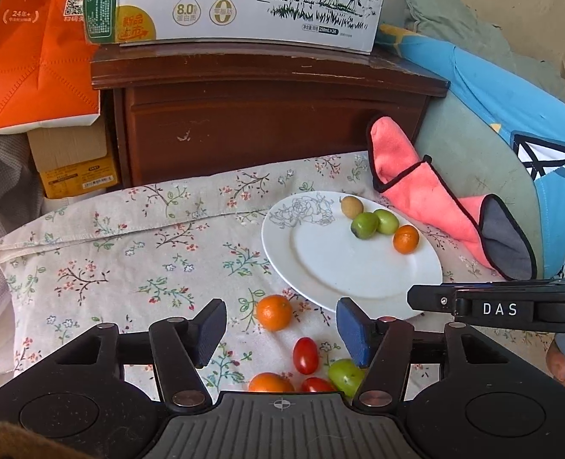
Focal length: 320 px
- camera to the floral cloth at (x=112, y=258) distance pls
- 28.2 centimeters.
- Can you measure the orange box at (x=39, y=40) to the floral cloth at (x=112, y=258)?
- 30.6 centimeters.
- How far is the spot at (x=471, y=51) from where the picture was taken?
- 62.8 centimeters.
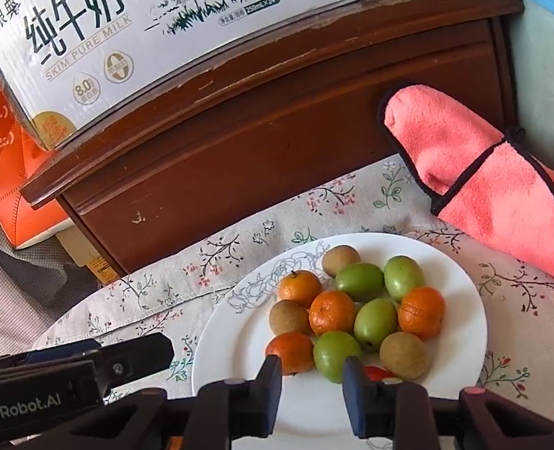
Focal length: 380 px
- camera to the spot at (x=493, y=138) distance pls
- 26.3 centimeters.
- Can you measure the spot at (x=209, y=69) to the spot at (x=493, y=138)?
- 22.6 centimeters.
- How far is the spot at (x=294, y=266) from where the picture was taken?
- 31.6 centimeters.
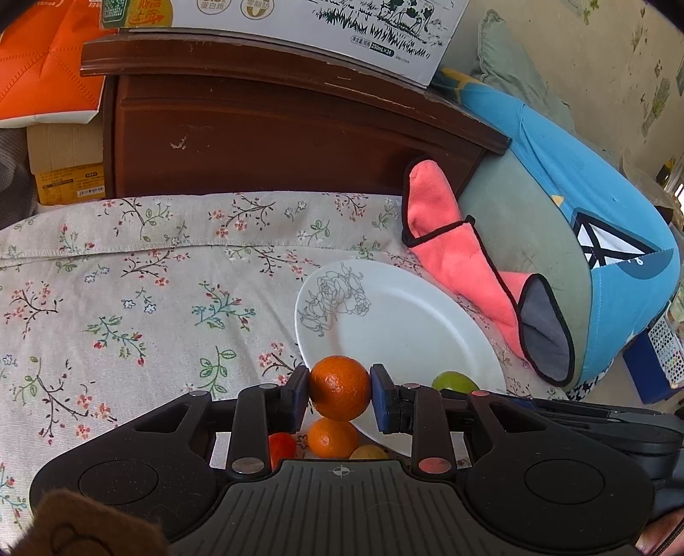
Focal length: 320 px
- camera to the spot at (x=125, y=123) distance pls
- 19.2 centimeters.
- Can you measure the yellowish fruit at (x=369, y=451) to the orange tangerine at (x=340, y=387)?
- 5.9 centimeters.
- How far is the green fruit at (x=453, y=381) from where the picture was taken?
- 19.1 centimeters.
